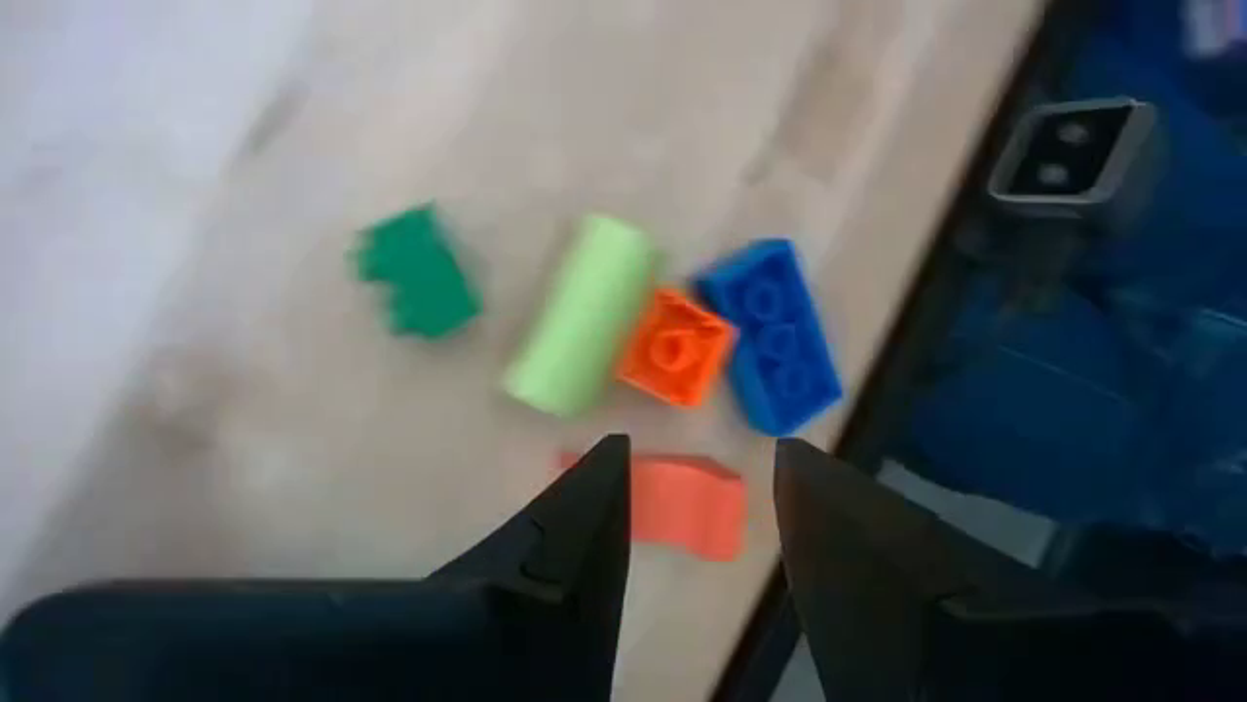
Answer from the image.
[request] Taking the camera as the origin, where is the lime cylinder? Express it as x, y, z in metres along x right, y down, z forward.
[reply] (-0.020, 0.003, 0.186)
